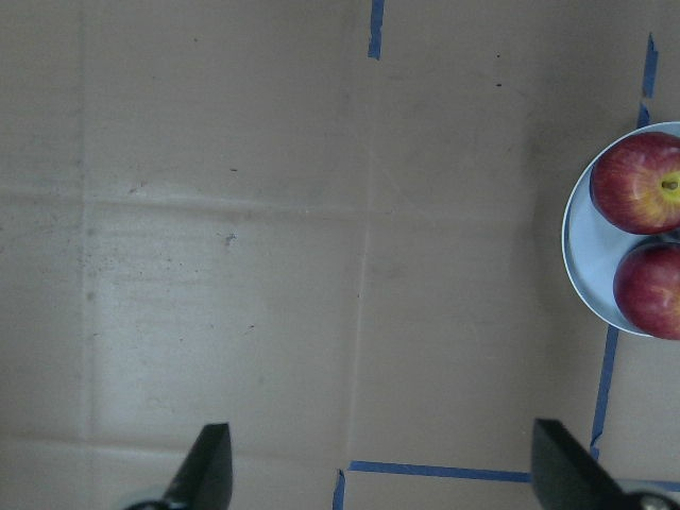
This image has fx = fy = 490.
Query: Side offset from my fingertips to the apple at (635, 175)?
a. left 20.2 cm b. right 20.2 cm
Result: b.
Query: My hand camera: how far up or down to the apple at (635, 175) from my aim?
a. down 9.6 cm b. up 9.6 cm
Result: b.
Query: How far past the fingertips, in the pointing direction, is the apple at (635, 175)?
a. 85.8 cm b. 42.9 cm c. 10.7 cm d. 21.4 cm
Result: d.
